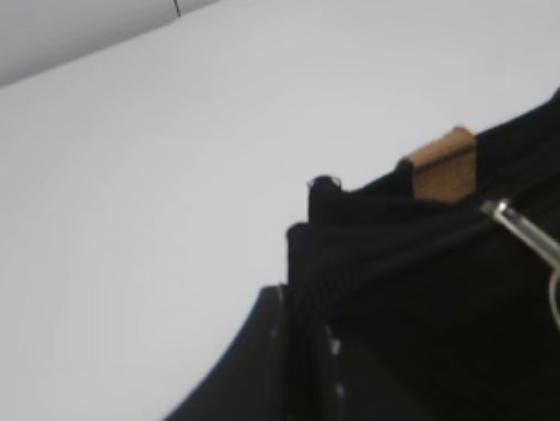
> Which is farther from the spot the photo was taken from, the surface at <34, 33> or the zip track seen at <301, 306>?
The surface at <34, 33>.
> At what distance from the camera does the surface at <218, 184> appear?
49.5 cm.
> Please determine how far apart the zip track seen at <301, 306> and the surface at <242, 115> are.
50.3 cm.
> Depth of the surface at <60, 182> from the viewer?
56.5 cm.
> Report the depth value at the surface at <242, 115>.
59.2 cm.
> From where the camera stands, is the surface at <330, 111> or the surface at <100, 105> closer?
The surface at <330, 111>.
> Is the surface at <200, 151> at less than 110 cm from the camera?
Yes.
